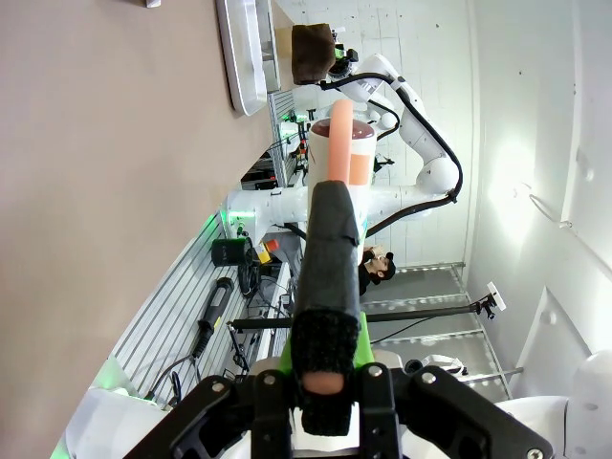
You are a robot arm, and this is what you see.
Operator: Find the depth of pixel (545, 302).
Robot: Around 273.8 cm.
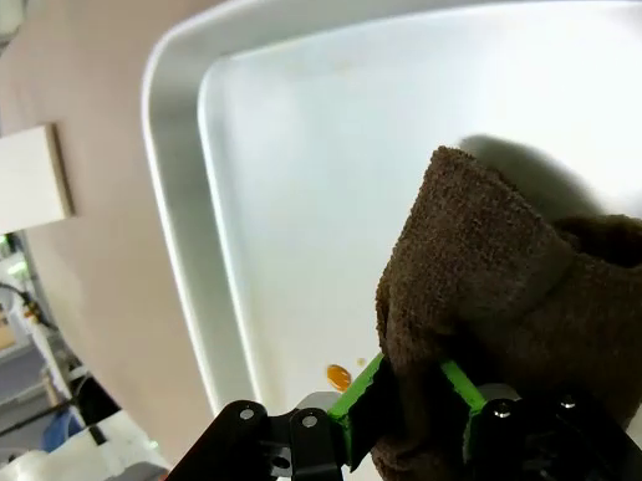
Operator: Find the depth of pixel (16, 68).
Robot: Around 49.5 cm.
